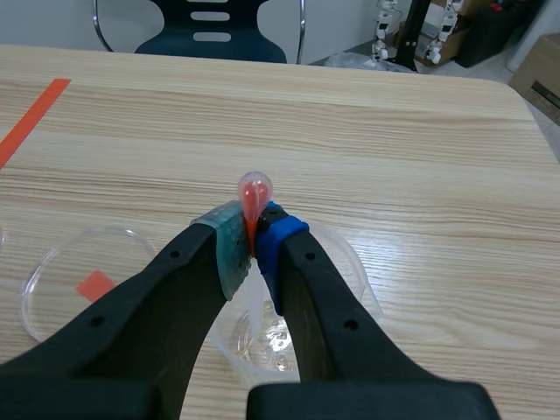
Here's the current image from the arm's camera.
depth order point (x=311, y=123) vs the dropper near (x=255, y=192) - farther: Point (x=311, y=123).
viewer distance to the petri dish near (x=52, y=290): 24.0 cm.
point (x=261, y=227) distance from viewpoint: 11.4 cm.
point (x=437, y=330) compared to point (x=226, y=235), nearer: Point (x=226, y=235).
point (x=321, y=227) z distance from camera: 27.6 cm.
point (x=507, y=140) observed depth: 34.5 cm.
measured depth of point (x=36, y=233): 26.8 cm.
